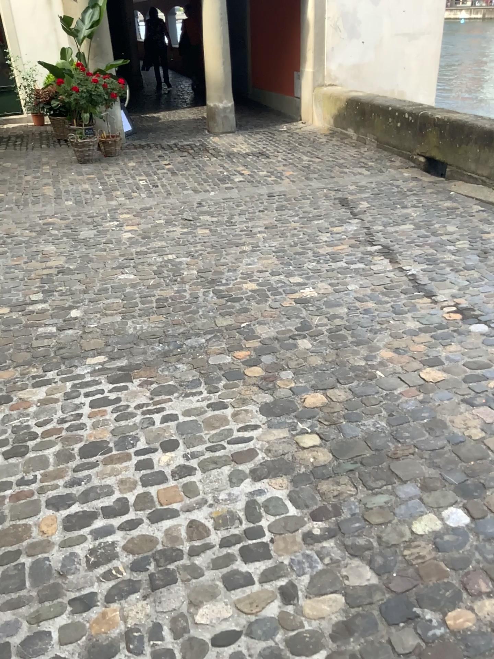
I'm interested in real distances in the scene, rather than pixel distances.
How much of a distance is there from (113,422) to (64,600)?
0.84m

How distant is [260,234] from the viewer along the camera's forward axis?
14.7 feet

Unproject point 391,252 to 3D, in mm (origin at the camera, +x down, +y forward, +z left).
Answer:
(-530, 4129, -1099)

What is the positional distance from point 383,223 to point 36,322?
297 centimetres

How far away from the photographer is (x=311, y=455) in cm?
216

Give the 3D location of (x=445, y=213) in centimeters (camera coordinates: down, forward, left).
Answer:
(-99, 497, -182)

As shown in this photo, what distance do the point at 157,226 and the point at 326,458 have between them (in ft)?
10.0

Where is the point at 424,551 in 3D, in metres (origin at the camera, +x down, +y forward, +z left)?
(0.73, 1.75, -0.57)

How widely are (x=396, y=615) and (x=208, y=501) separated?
0.71m

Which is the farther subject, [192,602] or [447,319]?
[447,319]

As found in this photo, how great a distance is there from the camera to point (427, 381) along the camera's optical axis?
2602mm

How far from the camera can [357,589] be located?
1636mm

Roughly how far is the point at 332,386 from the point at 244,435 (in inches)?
21.2

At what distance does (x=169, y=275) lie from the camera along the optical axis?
376 centimetres

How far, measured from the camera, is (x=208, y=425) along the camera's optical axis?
92.1 inches

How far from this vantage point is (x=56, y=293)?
3.53 metres

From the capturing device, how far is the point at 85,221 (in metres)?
4.82

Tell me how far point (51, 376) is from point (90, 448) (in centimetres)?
62

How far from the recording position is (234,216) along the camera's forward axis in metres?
4.89

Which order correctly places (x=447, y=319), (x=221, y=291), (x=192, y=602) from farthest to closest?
(x=221, y=291) > (x=447, y=319) > (x=192, y=602)

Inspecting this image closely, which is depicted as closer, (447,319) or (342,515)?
(342,515)

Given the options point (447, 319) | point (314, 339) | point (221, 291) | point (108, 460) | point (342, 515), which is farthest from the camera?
point (221, 291)
